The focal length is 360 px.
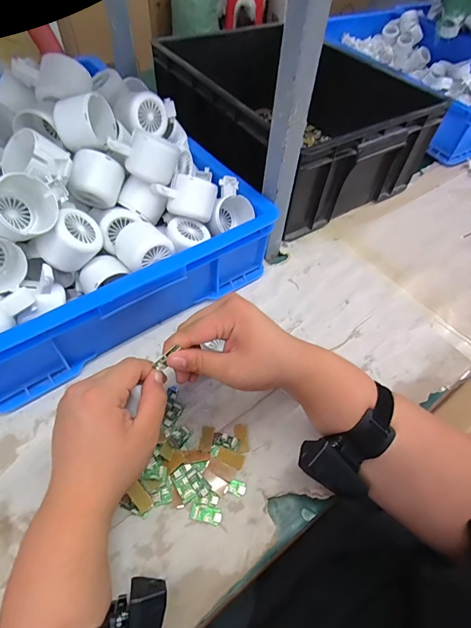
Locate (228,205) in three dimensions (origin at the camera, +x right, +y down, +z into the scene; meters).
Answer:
(-0.010, -0.157, 0.519)

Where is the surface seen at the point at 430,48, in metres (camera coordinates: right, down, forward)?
(0.605, -0.826, 1.115)

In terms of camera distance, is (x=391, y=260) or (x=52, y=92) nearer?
(x=52, y=92)

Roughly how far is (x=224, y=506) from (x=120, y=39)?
76.5cm

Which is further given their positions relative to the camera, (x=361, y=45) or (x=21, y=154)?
(x=361, y=45)

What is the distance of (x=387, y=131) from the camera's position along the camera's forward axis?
56.8cm

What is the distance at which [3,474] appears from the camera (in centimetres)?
37.9

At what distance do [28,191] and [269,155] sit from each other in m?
0.284

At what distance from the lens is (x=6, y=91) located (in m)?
0.427

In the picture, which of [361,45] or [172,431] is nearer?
[172,431]

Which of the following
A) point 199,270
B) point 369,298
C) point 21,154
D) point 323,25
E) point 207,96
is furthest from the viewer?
point 207,96

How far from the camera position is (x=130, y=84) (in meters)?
0.572

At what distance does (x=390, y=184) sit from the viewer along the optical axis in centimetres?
71.4

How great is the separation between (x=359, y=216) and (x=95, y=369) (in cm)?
54.3

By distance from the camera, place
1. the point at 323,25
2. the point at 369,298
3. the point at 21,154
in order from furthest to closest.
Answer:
the point at 369,298 → the point at 21,154 → the point at 323,25

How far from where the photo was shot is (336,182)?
593 mm

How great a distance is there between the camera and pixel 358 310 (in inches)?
21.33

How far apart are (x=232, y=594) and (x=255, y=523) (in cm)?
6.2

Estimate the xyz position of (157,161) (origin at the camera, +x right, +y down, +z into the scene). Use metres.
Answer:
(-0.092, -0.180, 0.425)

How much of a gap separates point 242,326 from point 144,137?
0.253 metres

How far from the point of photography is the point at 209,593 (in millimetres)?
329

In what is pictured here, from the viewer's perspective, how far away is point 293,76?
371 mm

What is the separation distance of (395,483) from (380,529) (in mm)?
131
